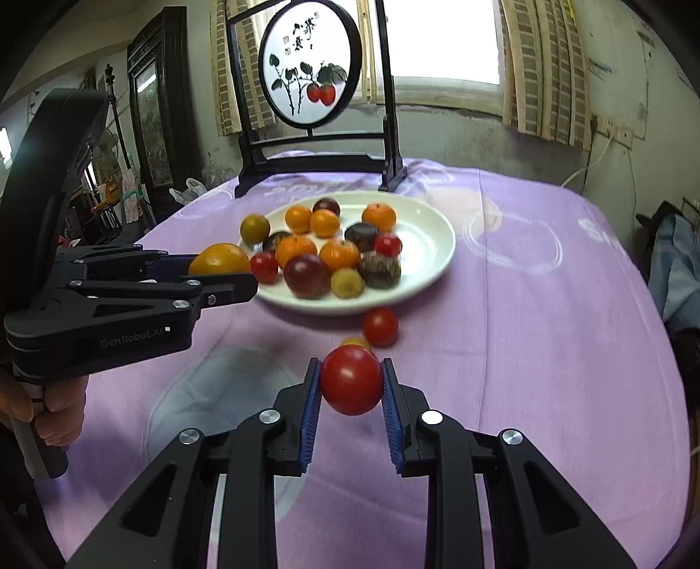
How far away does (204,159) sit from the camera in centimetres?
137.3

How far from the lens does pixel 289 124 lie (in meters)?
0.489

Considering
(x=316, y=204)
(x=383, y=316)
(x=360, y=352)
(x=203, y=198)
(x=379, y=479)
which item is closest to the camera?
(x=360, y=352)

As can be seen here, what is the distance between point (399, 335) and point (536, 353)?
0.127 meters

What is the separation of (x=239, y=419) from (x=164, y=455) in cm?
14.6

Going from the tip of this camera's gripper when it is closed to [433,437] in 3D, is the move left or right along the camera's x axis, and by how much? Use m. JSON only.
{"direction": "right", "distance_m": 0.023}

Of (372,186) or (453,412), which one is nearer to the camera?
(453,412)

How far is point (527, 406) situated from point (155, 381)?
1.094ft

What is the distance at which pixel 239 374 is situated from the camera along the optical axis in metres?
0.213

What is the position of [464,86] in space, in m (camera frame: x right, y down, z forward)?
(0.433, -0.810, 0.727)

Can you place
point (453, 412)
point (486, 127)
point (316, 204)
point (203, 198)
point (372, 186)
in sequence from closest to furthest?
point (453, 412) < point (316, 204) < point (372, 186) < point (203, 198) < point (486, 127)

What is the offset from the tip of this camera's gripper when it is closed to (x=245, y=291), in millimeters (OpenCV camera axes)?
(-65, -41, 25)

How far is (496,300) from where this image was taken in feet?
0.798

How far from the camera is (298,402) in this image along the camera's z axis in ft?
0.282

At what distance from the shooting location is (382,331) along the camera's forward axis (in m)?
0.212

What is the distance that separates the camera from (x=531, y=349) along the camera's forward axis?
7.69 inches

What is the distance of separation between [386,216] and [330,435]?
0.263m

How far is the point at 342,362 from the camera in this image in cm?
10.8

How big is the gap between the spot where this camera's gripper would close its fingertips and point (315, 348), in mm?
104

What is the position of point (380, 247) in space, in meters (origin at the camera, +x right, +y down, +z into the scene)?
(0.032, -0.055, 0.289)

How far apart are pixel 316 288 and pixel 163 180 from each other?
5.899 ft

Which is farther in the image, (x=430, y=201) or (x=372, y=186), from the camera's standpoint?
(x=372, y=186)

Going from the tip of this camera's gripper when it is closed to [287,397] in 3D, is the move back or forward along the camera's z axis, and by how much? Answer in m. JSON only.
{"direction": "back", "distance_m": 0.040}

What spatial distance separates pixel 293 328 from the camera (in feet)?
0.809

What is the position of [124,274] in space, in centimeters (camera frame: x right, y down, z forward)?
(-14.4, -1.5, 12.5)

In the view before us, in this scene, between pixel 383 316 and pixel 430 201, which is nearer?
pixel 383 316

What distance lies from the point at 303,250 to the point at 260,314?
7.9cm
